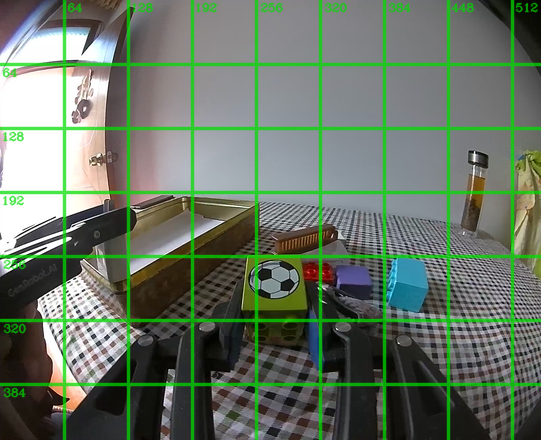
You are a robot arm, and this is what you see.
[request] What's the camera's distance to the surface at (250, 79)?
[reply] 497 millimetres
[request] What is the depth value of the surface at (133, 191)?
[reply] 835 millimetres
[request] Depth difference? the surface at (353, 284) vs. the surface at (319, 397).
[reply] 91 millimetres
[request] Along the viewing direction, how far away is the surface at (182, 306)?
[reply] 187 millimetres
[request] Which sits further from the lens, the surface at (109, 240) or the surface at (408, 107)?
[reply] The surface at (408, 107)
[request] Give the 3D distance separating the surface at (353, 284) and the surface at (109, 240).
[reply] 219 millimetres
